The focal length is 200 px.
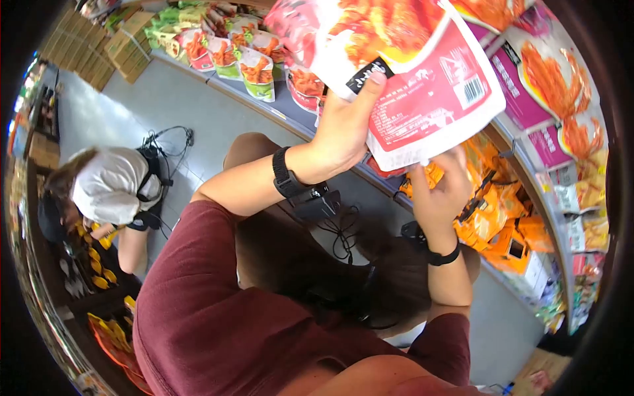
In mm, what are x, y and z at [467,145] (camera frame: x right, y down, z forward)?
(516, -147, 522)

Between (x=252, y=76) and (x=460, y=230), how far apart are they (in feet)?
3.327

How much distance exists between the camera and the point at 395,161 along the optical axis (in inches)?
8.59

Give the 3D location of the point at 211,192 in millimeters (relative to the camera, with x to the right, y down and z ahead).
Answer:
(-161, 5, 293)

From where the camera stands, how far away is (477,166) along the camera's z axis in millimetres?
535

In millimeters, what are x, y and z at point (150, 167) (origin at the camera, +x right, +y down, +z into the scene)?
(-785, -107, 746)

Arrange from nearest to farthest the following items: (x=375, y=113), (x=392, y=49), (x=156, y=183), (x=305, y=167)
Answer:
(x=392, y=49) < (x=375, y=113) < (x=305, y=167) < (x=156, y=183)

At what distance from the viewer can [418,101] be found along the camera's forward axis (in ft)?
0.546

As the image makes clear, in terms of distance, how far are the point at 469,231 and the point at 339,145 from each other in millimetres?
778

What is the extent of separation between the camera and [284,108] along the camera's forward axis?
74.3 centimetres

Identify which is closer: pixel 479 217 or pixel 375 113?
pixel 375 113

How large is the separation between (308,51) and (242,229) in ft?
1.084

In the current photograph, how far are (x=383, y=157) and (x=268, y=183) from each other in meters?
0.153

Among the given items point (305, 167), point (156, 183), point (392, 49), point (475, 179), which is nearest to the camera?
point (392, 49)

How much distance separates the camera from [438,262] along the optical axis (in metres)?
0.261

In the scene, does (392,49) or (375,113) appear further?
(375,113)

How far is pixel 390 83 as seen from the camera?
16.8 cm

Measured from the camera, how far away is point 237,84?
0.767m

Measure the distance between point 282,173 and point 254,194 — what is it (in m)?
0.059

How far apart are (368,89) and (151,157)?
1.049m

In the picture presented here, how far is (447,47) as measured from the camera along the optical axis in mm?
127

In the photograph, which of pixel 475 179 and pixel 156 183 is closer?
pixel 475 179

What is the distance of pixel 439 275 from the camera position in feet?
0.889
